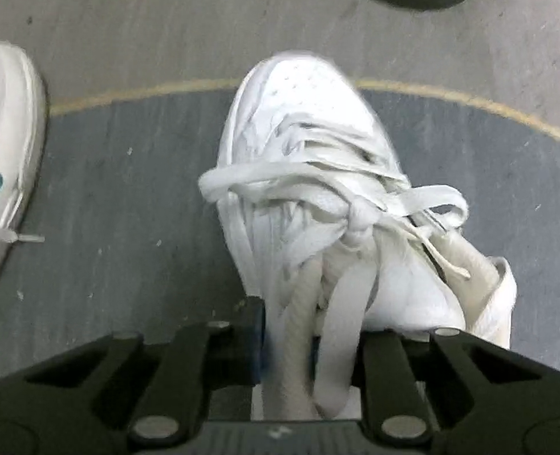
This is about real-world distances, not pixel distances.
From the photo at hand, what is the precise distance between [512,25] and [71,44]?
355 millimetres

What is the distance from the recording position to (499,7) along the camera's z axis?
30.1 centimetres

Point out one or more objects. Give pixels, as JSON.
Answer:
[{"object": "white lace-up sneaker", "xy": [309, 170]}]

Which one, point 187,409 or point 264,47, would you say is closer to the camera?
point 187,409

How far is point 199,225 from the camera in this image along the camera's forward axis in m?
0.24

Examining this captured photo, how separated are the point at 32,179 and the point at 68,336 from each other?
0.09m

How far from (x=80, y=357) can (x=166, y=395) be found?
0.03 m

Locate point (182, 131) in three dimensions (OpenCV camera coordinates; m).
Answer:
(-0.060, -0.059, 0.253)

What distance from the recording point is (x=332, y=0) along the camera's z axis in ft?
0.93

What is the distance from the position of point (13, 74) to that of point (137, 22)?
103 millimetres

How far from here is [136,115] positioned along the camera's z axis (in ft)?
0.83

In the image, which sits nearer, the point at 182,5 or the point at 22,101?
the point at 22,101

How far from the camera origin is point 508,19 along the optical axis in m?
0.30

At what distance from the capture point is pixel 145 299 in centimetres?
23.0

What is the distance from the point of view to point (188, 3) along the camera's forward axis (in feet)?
0.89

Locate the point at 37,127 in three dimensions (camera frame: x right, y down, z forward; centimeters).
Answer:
(-13.8, -5.6, 21.0)

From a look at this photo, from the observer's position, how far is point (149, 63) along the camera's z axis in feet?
0.85

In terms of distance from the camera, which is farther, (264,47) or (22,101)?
(264,47)
